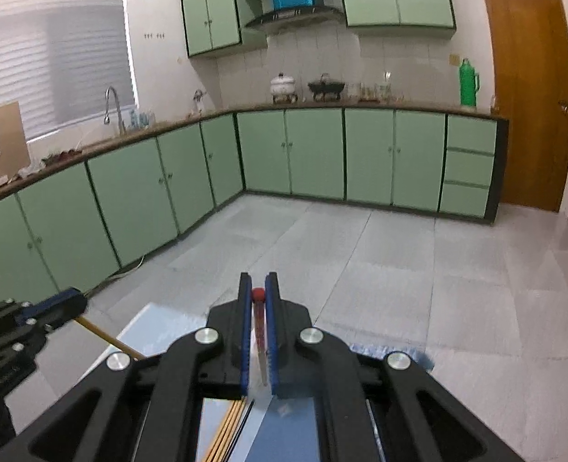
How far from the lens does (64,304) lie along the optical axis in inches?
5.94

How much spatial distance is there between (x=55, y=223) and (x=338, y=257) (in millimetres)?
1556

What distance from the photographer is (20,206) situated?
891 millimetres

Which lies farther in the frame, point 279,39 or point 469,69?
point 279,39

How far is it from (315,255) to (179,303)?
80.1 centimetres

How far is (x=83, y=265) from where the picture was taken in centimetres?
127.3

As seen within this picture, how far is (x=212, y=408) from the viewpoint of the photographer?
0.375 metres

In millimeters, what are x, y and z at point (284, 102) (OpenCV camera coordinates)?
(22, -1033, 2122)

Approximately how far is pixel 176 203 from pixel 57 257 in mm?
887

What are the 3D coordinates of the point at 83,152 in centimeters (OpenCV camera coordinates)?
(-110.2, -42.5, 122.9)

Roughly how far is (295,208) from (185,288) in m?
1.105

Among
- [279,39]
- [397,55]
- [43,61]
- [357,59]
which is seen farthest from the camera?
[279,39]

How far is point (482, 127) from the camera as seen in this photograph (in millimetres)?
1400

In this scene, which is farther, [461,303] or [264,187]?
[264,187]

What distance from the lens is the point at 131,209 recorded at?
1.502 m

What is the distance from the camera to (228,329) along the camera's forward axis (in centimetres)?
8.8

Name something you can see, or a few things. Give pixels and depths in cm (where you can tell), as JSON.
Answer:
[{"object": "shuttered window", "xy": [45, 50]}, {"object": "curved tap", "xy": [120, 121], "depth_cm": 165.0}, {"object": "white lidded pot", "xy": [283, 85], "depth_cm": 211.5}, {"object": "green thermos", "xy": [468, 83], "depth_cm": 135.8}, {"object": "stand", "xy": [323, 95], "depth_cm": 206.7}]

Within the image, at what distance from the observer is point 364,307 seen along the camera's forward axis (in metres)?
1.233
